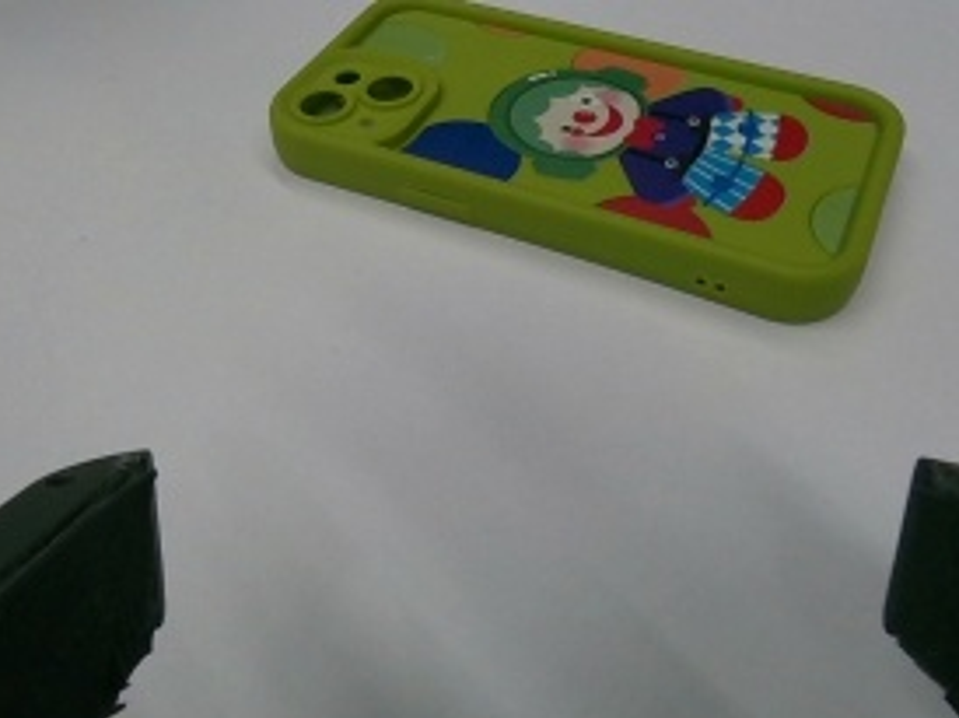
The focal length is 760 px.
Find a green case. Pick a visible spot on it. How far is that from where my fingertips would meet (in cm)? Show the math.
Where the fingertips would meet: pixel (508, 464), depth ≈ 11.2 cm
Green case: pixel (680, 166), depth ≈ 17.9 cm
Forward = object depth - fingertip depth = 17.9 - 11.2 = 6.7 cm
Right of the fingertips ≈ 4.6 cm
Down from the fingertips ≈ -6.6 cm
Total distance = √(forward² + right² + down²) = √(6.7² + 4.6² + (-6.6)²) = 10.5 cm
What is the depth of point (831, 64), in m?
0.217
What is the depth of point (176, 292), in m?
0.181
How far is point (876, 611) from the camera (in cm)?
12.7
